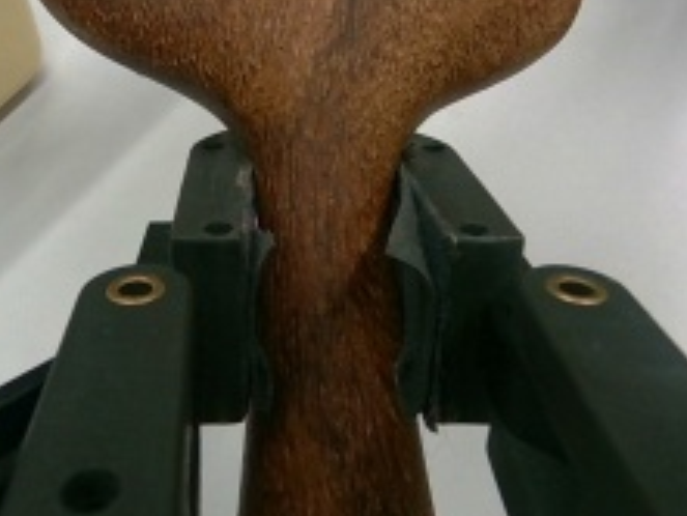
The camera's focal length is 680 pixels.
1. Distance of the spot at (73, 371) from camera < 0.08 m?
Yes.
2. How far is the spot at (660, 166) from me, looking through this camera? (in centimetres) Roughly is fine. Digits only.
24
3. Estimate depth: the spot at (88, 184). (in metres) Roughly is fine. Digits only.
0.22
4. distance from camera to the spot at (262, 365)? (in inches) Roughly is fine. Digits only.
3
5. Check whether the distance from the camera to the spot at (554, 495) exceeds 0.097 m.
No.
